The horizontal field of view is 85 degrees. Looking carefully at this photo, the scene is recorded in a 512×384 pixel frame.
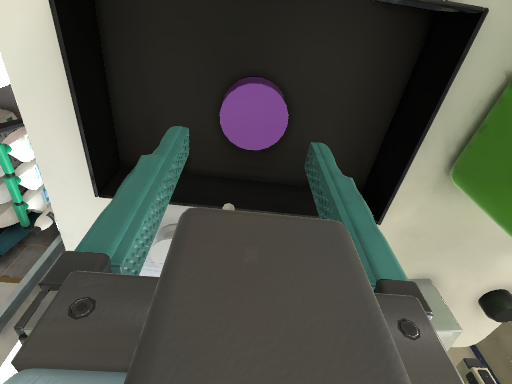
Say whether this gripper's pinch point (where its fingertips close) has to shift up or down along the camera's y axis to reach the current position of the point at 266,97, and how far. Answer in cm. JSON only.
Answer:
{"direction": "up", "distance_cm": 4.2}

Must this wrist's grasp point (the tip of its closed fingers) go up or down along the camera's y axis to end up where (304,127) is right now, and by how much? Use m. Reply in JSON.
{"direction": "up", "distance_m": 0.029}

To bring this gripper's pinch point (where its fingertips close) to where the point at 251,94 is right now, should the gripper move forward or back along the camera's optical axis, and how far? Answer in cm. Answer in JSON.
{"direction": "forward", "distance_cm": 3.5}

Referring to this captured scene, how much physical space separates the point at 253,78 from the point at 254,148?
0.053 meters

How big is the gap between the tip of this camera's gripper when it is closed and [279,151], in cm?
9.2

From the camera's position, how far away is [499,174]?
0.209 meters

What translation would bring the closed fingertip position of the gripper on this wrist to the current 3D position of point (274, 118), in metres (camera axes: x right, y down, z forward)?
(0.018, -0.029, 0.045)

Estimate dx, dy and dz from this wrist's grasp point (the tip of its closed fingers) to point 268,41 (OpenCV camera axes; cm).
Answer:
(1.3, -8.3, 3.7)

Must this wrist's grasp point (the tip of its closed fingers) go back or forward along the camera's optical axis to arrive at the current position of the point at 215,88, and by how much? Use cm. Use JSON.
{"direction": "forward", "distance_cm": 5.6}

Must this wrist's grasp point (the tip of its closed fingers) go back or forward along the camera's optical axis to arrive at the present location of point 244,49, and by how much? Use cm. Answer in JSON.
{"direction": "forward", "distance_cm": 4.0}

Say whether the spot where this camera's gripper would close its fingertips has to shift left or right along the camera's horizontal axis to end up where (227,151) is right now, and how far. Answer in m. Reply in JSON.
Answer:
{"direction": "left", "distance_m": 0.022}

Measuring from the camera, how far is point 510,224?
0.197 m

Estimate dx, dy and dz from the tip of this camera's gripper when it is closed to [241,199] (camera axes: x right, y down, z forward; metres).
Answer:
(-0.008, 0.033, 0.077)

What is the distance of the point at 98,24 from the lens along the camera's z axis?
19.7 cm

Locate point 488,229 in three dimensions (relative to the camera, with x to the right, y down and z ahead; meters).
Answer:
(0.260, 0.042, 0.314)

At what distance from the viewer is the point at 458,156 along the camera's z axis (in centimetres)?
26.2

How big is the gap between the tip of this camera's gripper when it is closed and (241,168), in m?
0.098

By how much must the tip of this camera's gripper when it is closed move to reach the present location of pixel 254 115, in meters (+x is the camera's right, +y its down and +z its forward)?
(0.003, -0.031, 0.044)

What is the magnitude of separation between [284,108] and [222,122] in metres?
0.048

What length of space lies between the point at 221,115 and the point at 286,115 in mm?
49
